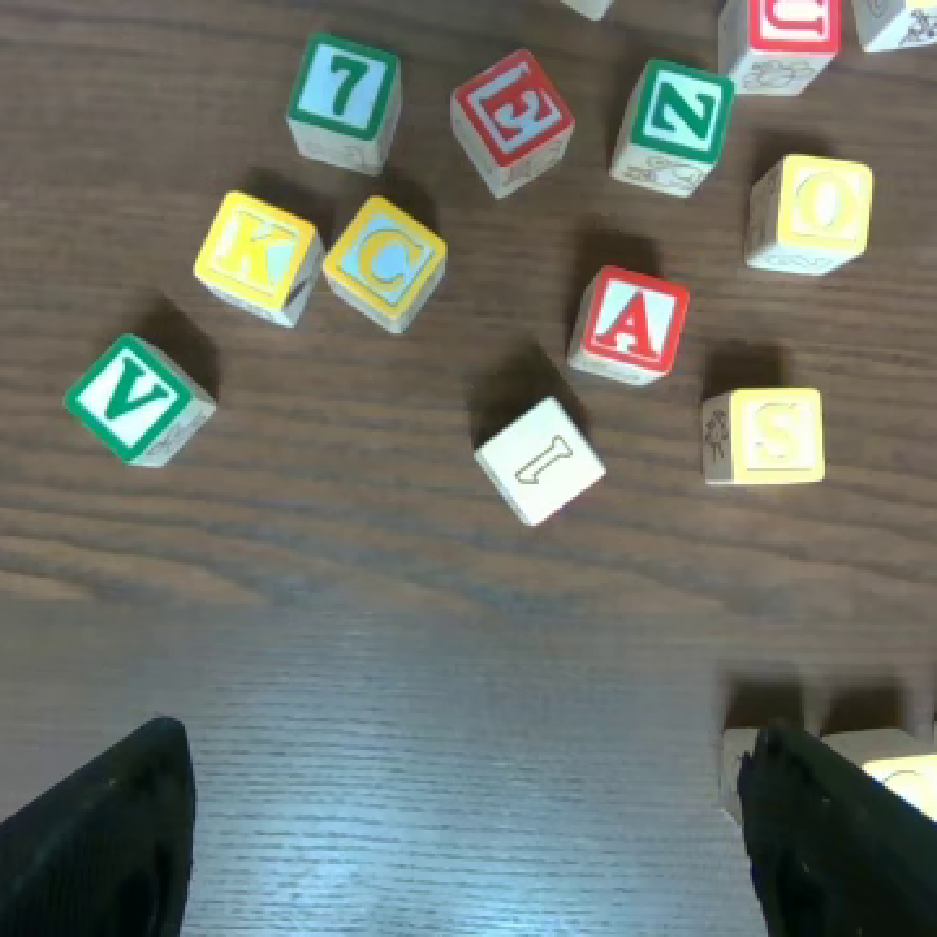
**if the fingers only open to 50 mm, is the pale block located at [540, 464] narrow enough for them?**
Yes

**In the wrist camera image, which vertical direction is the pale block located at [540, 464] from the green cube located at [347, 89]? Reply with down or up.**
Down

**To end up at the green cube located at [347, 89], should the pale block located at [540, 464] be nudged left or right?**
Left

